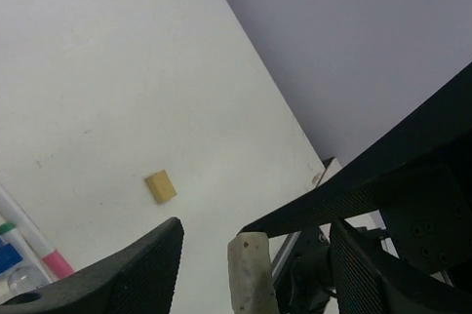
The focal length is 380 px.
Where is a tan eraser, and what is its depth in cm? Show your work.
Location: (161, 187)
Edges: (154, 173), (167, 199)
Size in pixels = √((167 − 154)² + (199 − 173)²) = 29 px
Actual size ≈ 3.2 cm
Distance = focal length × actual size / size in pixels = 380 × 3.2 / 29 = 41.9 cm
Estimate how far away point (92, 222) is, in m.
0.353
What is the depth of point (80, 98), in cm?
38.4
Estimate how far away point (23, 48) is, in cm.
35.4
